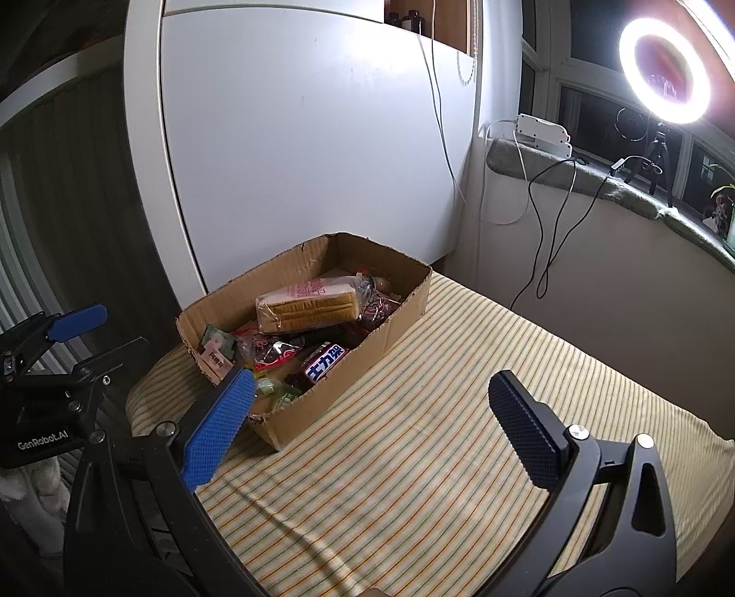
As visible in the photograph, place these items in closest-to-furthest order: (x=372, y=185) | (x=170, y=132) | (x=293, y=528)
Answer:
(x=293, y=528) → (x=170, y=132) → (x=372, y=185)

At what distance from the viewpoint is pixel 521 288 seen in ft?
2.11

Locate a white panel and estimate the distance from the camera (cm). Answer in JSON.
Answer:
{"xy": [299, 137], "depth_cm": 30.9}

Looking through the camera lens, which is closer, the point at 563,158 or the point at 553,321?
the point at 563,158

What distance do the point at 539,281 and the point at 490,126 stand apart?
404 mm

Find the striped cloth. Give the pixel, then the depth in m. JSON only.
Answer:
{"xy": [459, 436], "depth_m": 0.225}

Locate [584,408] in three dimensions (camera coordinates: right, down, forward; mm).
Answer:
(242, 132, 227)

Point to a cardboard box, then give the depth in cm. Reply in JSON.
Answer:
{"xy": [394, 321], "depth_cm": 27.7}

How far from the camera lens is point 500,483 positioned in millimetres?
181

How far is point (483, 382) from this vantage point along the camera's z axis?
0.894 ft

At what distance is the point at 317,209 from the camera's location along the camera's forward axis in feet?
1.27

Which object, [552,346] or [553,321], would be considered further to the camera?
[553,321]

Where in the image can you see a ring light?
(663, 64)

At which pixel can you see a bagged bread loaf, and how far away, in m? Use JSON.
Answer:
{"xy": [308, 307], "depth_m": 0.267}

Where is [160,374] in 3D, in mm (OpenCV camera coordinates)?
(-246, 99, 256)

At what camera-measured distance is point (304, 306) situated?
26.7 cm

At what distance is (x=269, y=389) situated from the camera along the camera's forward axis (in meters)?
0.24

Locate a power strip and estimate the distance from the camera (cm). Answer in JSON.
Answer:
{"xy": [544, 131], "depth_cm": 48.5}

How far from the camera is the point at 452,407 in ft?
0.82

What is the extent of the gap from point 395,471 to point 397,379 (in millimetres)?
100

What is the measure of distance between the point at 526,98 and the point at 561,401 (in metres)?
1.25

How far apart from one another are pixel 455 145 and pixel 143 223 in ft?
1.93

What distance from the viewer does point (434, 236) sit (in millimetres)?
653
